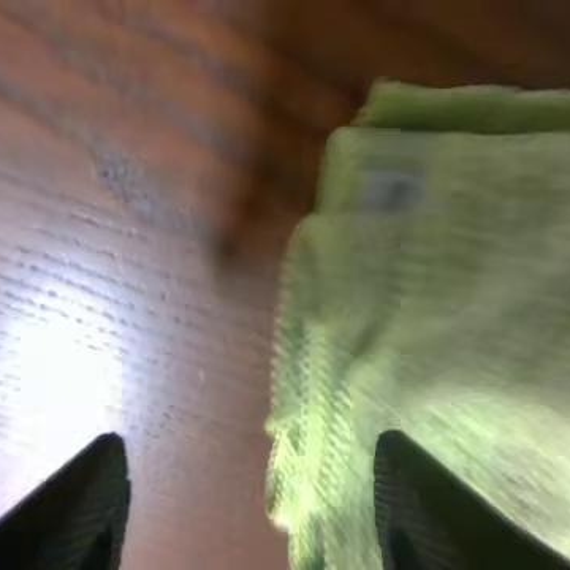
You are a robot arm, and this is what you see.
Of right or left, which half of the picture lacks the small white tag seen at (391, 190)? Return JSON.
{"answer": "left"}
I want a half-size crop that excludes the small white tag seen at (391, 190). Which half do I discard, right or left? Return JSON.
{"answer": "right"}
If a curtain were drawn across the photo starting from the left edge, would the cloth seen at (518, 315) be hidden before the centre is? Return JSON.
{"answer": "no"}
